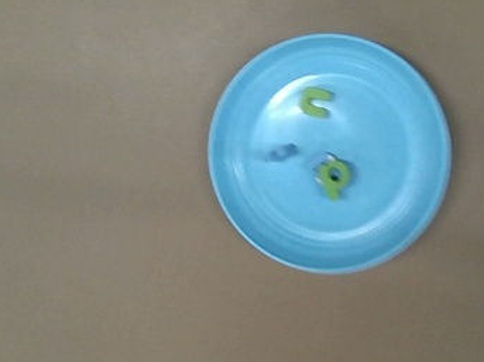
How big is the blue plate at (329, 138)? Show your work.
True span ~ 20.1 cm
Opposite edges: (209, 153), (450, 153)
Span in the image = 450 - 209 = 241 px
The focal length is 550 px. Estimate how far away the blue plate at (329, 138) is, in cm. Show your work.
Depth = focal length * true span / span in the image = 550 * 20.1 / 241 = 45.9 cm
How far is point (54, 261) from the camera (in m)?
0.562
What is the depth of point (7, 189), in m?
0.558
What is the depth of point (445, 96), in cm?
44.8
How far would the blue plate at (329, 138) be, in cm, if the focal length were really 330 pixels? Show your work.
Depth = focal length * true span / span in the image = 330 * 20.1 / 241 = 27.5 cm
